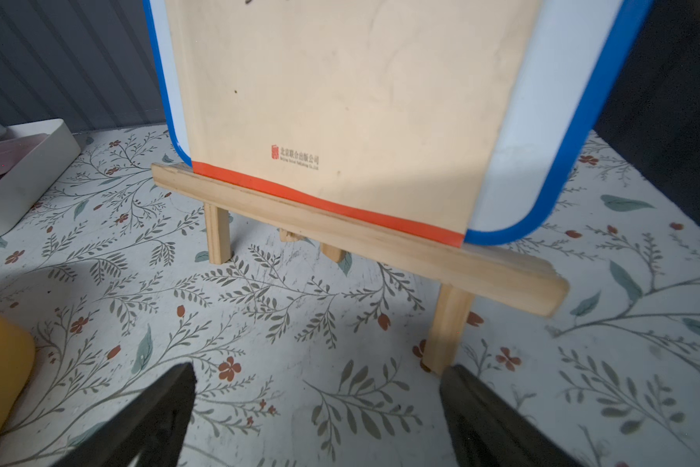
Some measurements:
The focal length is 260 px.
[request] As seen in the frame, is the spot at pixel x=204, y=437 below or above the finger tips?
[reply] below
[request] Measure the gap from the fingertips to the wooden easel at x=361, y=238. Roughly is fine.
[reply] 6 cm
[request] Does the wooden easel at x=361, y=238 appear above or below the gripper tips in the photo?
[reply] above
